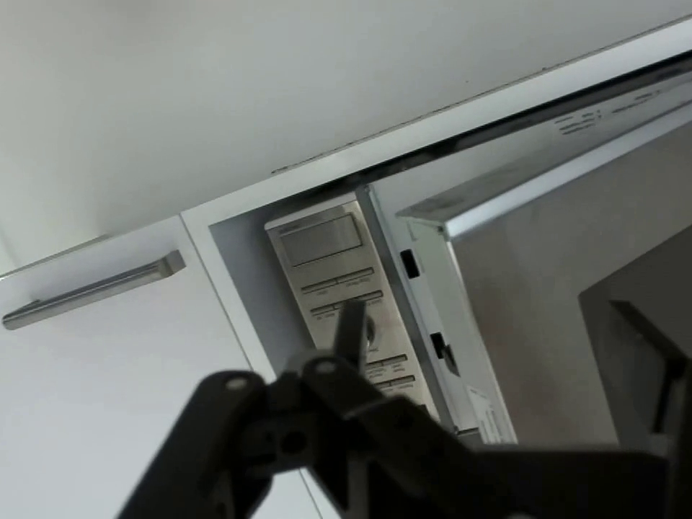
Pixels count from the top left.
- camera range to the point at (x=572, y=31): 26.0 inches.
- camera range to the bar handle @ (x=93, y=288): 18.2 inches.
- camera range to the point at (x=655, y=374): 5.0 inches.
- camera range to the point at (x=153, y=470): 3.5 inches.
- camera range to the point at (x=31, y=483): 24.1 inches.
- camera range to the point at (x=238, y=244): 18.7 inches.
